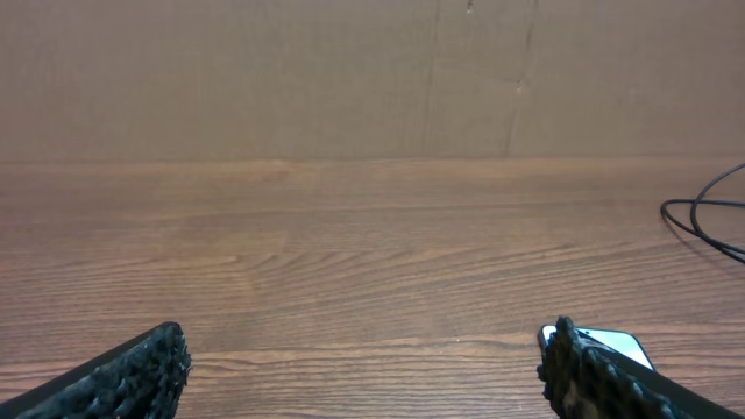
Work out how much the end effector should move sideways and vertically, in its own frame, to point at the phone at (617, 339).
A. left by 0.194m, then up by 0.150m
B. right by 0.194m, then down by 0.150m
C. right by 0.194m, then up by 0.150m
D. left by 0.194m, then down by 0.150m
B. right by 0.194m, then down by 0.150m

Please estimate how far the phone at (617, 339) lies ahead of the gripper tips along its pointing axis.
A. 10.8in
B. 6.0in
B. 6.0in

